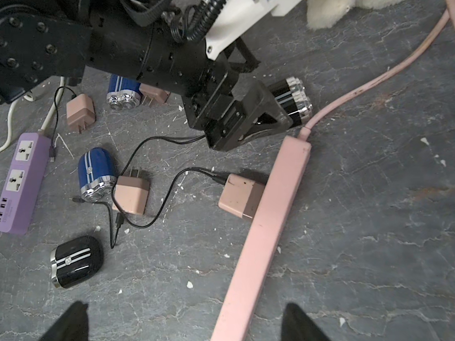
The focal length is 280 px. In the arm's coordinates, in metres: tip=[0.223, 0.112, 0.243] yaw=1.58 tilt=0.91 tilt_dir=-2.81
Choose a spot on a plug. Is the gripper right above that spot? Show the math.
Plug: at (241, 194)
Spot straight below the gripper: (272, 289)
Error right in the image ≈ -0.020 m
Error up in the image ≈ 0.091 m
Image right, in the arm's axes = (cos(yaw), sin(yaw)) = (cos(1.58), sin(1.58)) = (-0.009, 1.000)
Image up, in the arm's axes = (-sin(yaw), cos(yaw)) = (-1.000, -0.009)
Move = error right × image right + error up × image up = -0.020 × (-0.009, 1.000) + 0.091 × (-1.000, -0.009) = (-0.091, -0.021) m
Goal = tip + move = (0.223, 0.112) + (-0.091, -0.021) = (0.132, 0.091) m
Length of the move = √((-0.091)² + (-0.021)²) = 0.093 m
Lined up (within 0.02 m)? 0.093 ≥ 0.02, so no
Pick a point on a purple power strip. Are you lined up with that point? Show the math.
Purple power strip: at (16, 203)
Spot straight below the gripper: (272, 289)
Error right in the image ≈ -0.379 m
Error up in the image ≈ 0.109 m
Image right, in the arm's axes = (cos(yaw), sin(yaw)) = (cos(1.58), sin(1.58)) = (-0.009, 1.000)
Image up, in the arm's axes = (-sin(yaw), cos(yaw)) = (-1.000, -0.009)
Move = error right × image right + error up × image up = -0.379 × (-0.009, 1.000) + 0.109 × (-1.000, -0.009) = (-0.106, -0.380) m
Goal = tip + move = (0.223, 0.112) + (-0.106, -0.380) = (0.117, -0.268) m
Length of the move = √((-0.106)² + (-0.380)²) = 0.395 m
Lined up (within 0.02 m)? 0.395 ≥ 0.02, so no
